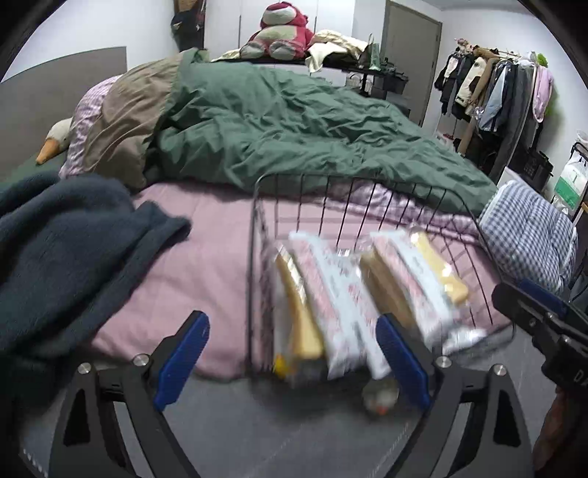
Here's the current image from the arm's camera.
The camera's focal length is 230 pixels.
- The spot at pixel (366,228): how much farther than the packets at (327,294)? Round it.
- ~7in.
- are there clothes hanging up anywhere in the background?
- Yes, on a rack at the right
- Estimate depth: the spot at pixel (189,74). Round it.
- ~18in.
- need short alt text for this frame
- Wire basket of packaged items on a bed
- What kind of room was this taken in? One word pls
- Bedroom
